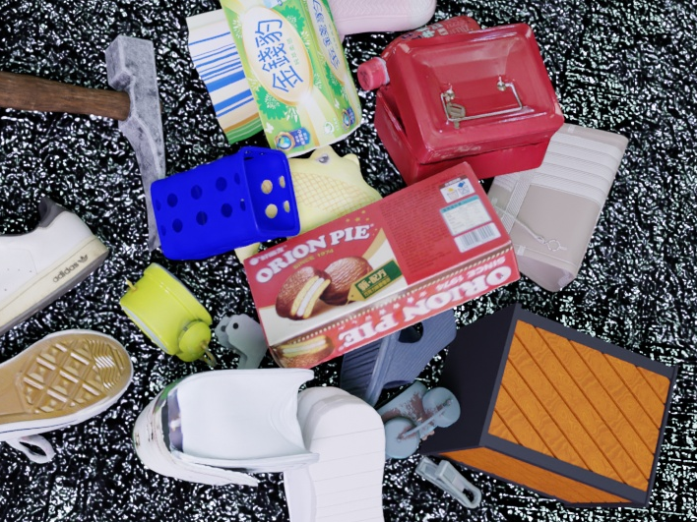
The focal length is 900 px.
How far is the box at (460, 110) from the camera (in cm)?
93.9
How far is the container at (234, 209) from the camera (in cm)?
87.2
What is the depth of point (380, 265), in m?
0.820
